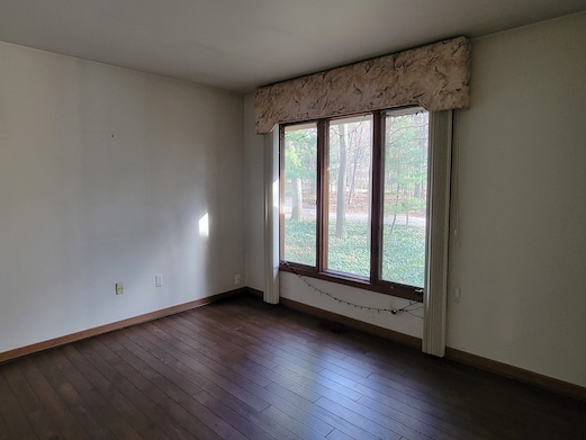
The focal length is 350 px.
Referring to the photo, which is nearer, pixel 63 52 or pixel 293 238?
pixel 63 52

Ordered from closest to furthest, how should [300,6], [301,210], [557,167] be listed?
[300,6], [557,167], [301,210]

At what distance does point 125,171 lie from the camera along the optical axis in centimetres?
341

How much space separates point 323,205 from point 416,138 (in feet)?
3.93

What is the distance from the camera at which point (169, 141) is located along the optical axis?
3.75 metres

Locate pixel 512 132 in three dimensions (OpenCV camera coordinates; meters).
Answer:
(1.63, -0.66, 2.70)

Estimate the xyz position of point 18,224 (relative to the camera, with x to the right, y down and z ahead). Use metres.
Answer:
(-2.29, 0.04, 2.78)

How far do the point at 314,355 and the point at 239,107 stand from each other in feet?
10.1

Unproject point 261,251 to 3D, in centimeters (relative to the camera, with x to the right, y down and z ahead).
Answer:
(-41, 39, 448)

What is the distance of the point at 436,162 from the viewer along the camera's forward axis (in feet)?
9.71

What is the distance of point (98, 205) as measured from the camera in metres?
3.24

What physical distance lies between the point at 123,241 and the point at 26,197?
3.02 ft

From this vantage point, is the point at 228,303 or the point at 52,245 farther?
the point at 228,303

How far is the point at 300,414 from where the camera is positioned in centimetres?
229

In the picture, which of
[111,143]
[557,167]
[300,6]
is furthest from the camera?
[111,143]

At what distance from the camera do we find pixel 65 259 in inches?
121

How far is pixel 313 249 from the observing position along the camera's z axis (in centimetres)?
405

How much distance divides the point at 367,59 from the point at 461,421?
290 cm

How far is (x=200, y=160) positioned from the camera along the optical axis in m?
4.07

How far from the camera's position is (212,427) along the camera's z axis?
2.15 metres

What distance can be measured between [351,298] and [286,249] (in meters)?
1.02

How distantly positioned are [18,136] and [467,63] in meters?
3.64

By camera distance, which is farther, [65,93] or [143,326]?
[143,326]
